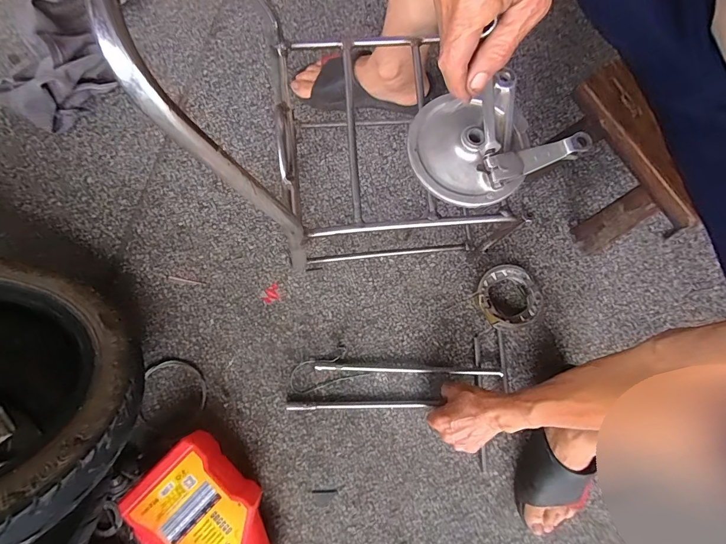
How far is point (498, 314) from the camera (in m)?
0.577
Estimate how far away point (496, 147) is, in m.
0.364
